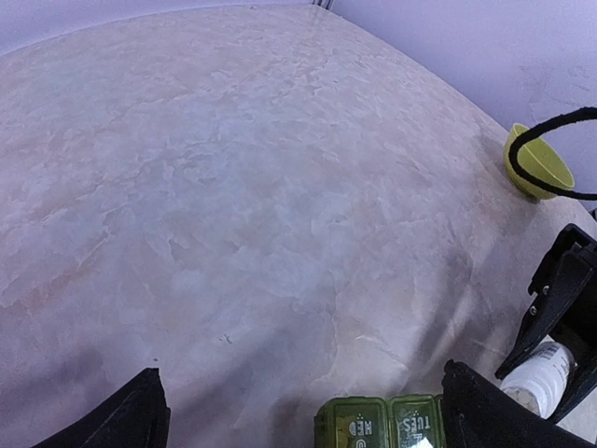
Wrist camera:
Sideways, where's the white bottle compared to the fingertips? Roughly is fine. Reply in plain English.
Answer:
That's 10 centimeters right.
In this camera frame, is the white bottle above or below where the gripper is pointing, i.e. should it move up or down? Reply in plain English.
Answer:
Nudge it down.
